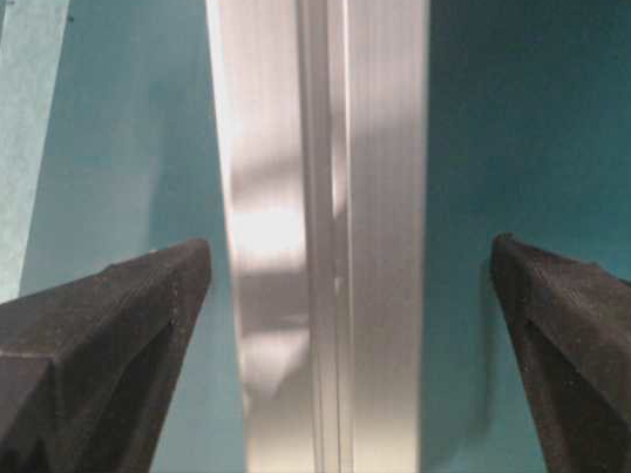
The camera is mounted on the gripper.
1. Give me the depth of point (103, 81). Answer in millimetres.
156
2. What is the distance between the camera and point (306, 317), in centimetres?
13.2
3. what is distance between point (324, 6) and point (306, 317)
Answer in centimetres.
5.4
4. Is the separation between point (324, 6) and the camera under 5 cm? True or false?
False.
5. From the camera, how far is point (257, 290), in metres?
0.126
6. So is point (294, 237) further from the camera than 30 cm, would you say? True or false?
False.
